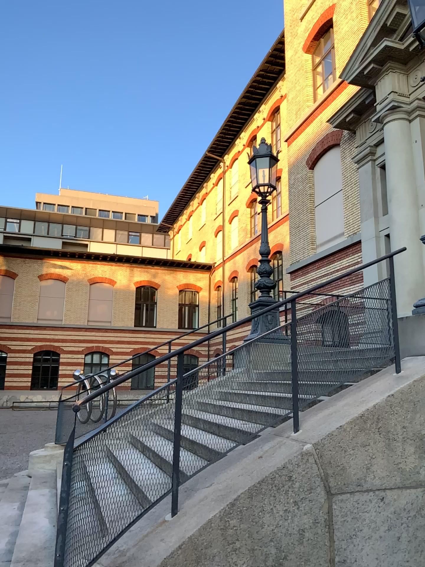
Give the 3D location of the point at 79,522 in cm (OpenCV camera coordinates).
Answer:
(-65, 121, 233)

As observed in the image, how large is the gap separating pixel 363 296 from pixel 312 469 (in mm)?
1509

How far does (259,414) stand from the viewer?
3314mm

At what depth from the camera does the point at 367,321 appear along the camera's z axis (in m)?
3.93

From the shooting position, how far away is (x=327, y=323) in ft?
12.3

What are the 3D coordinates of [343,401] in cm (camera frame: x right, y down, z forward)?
(100, 94, 358)

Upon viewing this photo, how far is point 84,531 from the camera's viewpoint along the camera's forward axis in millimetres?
2350

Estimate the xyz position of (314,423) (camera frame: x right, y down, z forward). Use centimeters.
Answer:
(74, 105, 338)

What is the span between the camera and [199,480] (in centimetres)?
314

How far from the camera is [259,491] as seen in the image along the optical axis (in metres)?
2.91

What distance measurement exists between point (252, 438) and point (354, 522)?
2.79 ft

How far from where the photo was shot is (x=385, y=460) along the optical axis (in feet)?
10.9

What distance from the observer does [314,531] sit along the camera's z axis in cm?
302

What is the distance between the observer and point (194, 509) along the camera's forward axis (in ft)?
9.25
